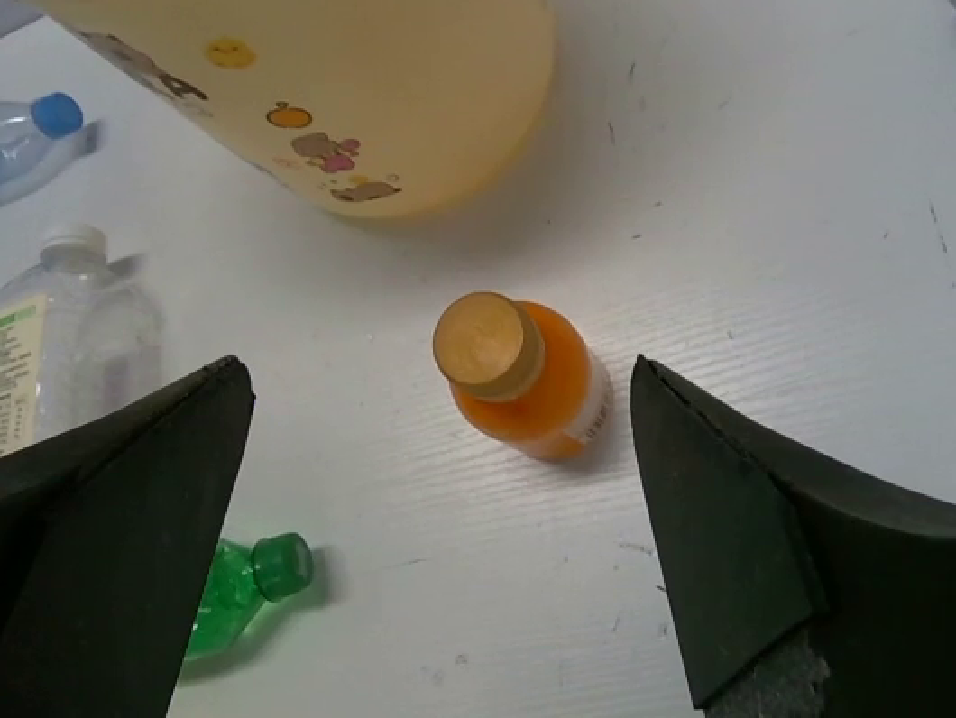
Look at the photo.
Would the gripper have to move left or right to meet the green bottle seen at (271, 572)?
left

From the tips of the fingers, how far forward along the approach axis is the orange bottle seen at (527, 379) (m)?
about 0.066 m

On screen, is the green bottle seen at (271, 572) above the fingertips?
no

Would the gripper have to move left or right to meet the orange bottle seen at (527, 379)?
right

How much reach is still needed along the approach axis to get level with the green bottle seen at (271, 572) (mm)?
about 33 mm

